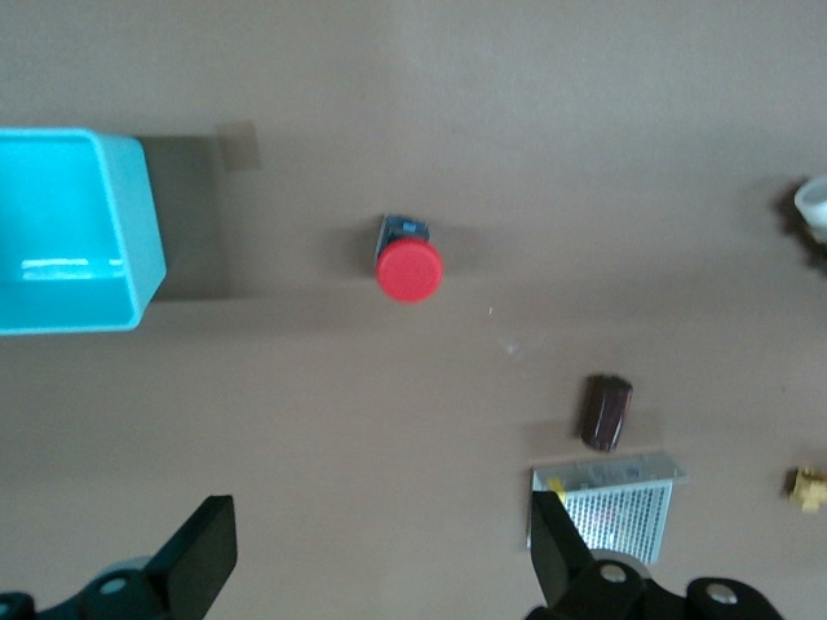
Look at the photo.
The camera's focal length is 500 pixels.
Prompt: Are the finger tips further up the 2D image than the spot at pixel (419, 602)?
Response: Yes

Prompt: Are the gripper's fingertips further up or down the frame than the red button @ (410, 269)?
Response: Down

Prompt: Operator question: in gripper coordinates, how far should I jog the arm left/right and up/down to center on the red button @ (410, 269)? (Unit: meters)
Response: Right 0.006 meters and up 0.078 meters

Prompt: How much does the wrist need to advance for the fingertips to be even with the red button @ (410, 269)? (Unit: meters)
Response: 0.129 meters

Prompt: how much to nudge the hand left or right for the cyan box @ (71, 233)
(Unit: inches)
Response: Left 8.6 inches

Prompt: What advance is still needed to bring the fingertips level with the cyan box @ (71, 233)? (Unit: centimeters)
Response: 17.2 centimeters

